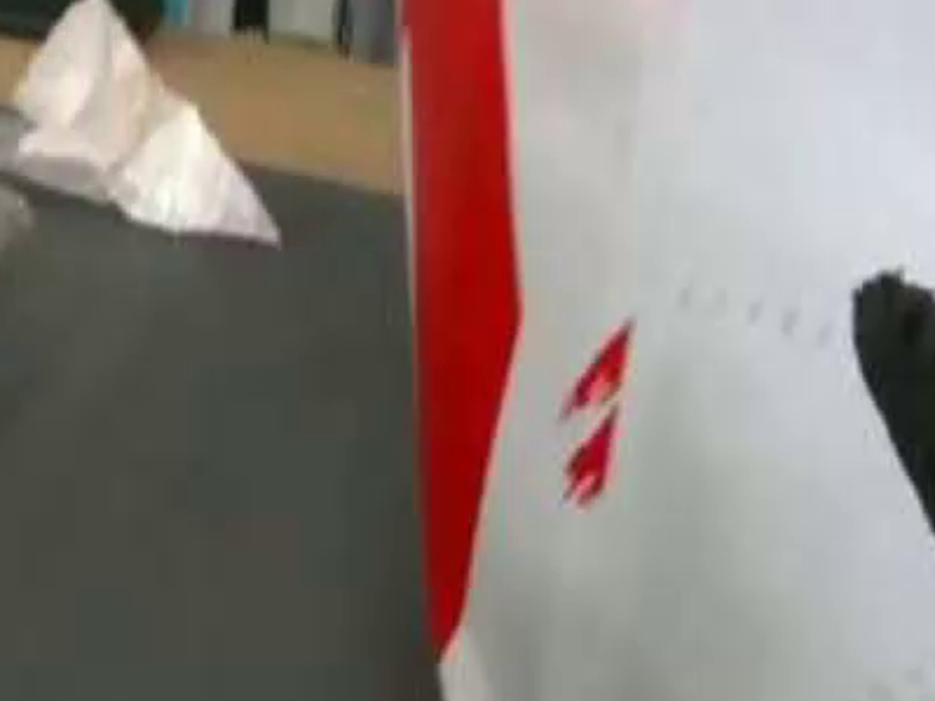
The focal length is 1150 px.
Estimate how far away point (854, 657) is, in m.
0.175
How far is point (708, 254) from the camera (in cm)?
17.1
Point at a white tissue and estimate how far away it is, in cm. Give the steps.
Location: (115, 139)
Edges: (84, 196), (194, 108)
Apparent size = √((194 − 84)² + (196 − 108)²) = 141 px
Physical size ≈ 5.6 cm
Distance = focal length × physical size / apparent size = 1150 × 5.6 / 141 = 45.7 cm
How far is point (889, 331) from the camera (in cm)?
11.5
